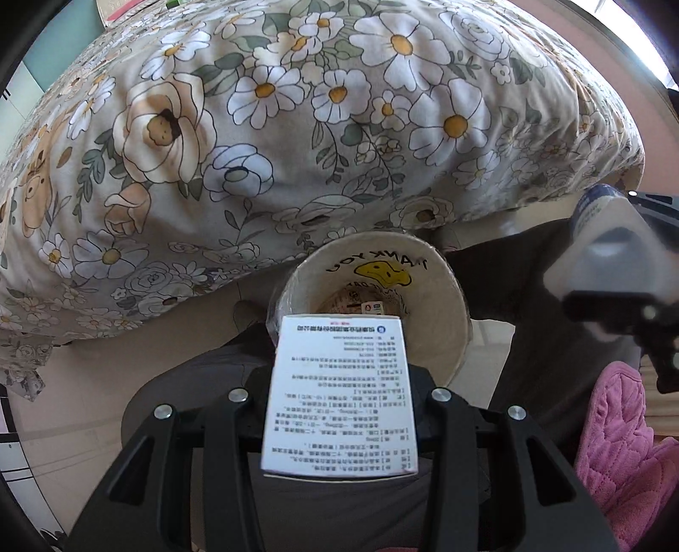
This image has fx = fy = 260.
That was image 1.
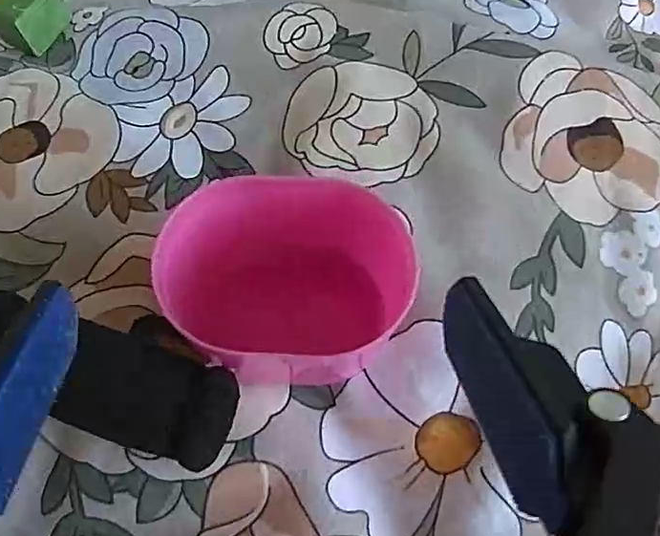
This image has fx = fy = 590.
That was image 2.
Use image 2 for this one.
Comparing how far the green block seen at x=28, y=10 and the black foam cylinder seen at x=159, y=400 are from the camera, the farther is the green block.
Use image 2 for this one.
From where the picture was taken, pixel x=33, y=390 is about 92 mm away.
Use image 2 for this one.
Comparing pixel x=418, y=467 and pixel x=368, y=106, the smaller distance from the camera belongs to pixel x=418, y=467.
